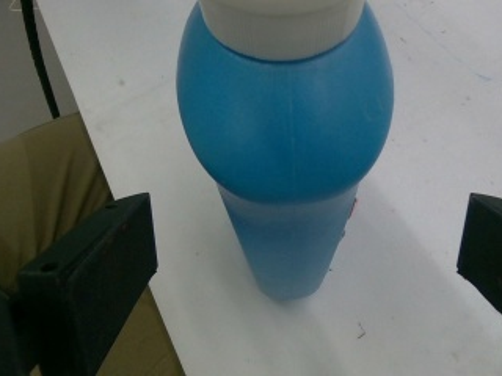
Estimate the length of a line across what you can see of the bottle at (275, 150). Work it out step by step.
Actual size ≈ 4.3 cm
Endpoints: (193, 150), (380, 150)
Size in pixels = 380 − 193 = 187 px
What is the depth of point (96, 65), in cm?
30.5
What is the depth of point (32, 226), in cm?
39.9
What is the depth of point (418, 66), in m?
0.291
